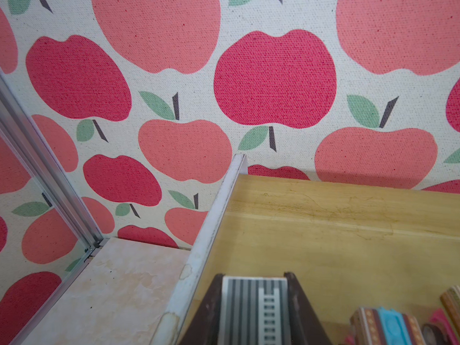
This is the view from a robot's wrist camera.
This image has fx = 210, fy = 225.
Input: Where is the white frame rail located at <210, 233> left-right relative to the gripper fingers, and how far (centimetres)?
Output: Left 2.7cm.
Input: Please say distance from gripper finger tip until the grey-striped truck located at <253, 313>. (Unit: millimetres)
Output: 20mm.
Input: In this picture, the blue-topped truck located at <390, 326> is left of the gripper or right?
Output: Right.
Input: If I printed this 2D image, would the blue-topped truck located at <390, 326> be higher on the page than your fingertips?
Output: No.
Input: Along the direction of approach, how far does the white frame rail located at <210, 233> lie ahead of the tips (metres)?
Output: 0.044m.
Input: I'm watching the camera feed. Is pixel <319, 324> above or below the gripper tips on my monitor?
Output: Below.
